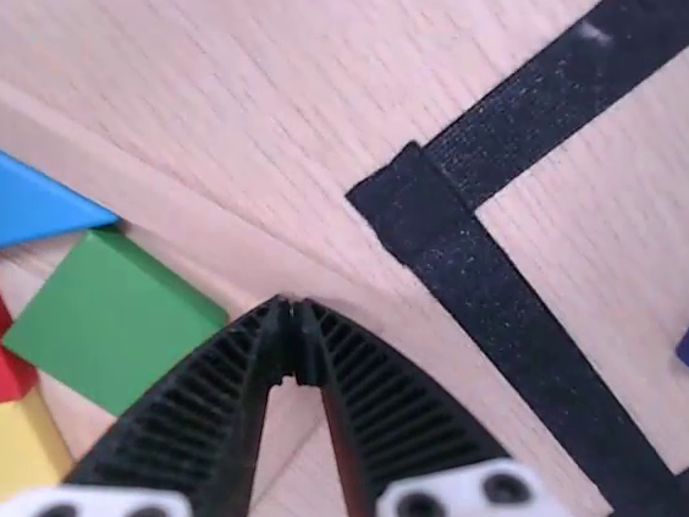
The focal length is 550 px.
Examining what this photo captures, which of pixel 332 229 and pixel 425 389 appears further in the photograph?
pixel 332 229

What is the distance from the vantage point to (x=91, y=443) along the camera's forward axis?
0.467 ft

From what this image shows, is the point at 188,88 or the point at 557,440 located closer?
the point at 188,88

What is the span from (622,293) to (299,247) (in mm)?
76

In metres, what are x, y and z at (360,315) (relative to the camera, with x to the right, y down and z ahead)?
(0.004, 0.014, 0.132)

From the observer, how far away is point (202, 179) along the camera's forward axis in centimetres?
11.7

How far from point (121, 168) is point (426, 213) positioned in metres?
0.07

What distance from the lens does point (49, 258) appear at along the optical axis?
0.12m

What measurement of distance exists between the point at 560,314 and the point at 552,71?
0.06 meters

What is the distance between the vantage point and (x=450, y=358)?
0.14 metres

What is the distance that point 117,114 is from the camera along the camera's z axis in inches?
4.37

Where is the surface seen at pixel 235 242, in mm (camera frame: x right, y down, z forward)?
(-24, -4, 123)

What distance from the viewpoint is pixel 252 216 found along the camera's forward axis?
0.396 ft

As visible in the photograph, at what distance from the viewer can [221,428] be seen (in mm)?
92

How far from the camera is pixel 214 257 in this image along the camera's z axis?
12.4cm

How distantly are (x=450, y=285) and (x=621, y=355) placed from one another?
0.156 feet

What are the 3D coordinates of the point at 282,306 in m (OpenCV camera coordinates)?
(-0.014, 0.011, 0.124)

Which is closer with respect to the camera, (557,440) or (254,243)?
(254,243)

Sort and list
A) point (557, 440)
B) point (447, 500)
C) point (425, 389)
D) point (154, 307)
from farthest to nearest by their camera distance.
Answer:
point (557, 440) > point (154, 307) > point (425, 389) > point (447, 500)

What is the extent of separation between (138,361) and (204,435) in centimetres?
4.5

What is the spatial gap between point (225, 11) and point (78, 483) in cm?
8.4

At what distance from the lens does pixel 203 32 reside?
0.11 m

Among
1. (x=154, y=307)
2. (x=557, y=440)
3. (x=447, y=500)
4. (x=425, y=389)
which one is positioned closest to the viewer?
(x=447, y=500)
